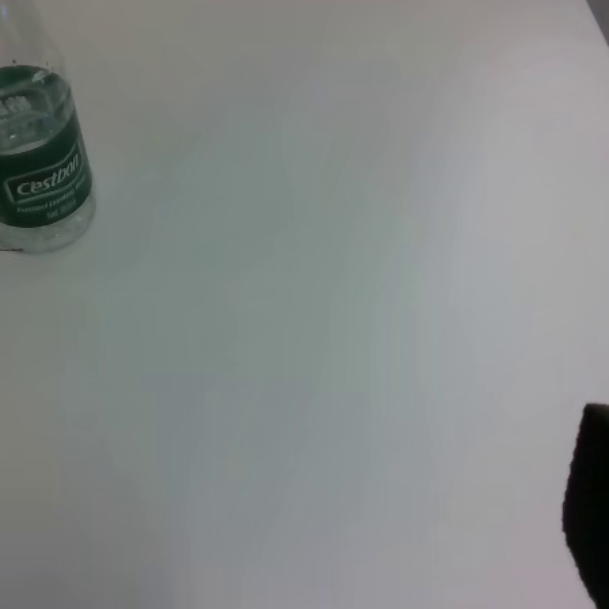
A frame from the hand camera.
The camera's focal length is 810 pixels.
How much does the wrist need to advance for the fingertips to be even with the bottle @ (x=16, y=148)? Answer in a sentence.
The along-axis distance from the fingertips to the bottle @ (x=16, y=148) works out to 272 mm.
Lateral offset, tool tip to the bottle @ (x=16, y=148)? Answer in a sentence.
Measured sideways from the fingers, the position of the bottle @ (x=16, y=148) is 98 mm to the left.
